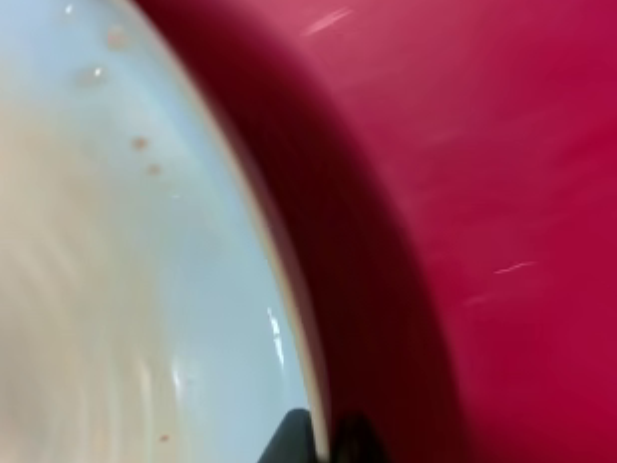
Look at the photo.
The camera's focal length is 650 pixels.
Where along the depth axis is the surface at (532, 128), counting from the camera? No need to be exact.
About 9 centimeters
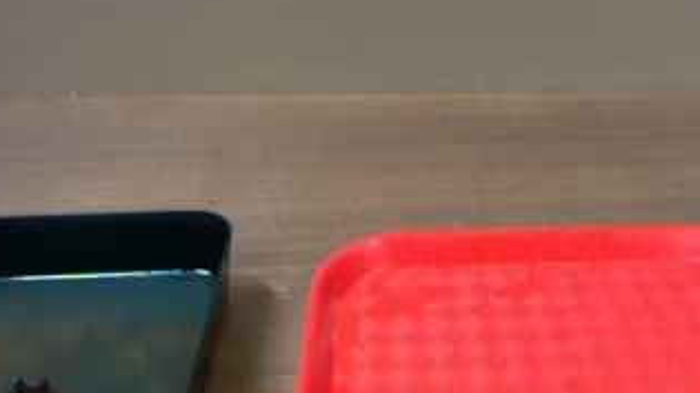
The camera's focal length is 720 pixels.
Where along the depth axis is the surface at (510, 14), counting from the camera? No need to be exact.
About 57 centimeters
